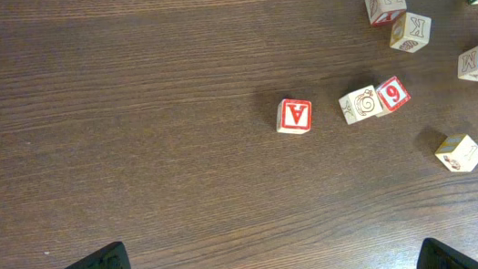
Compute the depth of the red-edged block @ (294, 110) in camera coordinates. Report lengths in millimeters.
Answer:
294mm.
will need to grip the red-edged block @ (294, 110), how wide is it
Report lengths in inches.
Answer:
1.3in.
